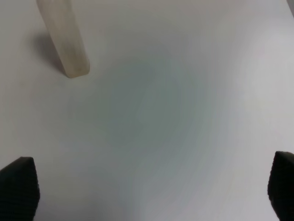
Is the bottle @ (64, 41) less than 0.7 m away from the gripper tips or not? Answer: yes
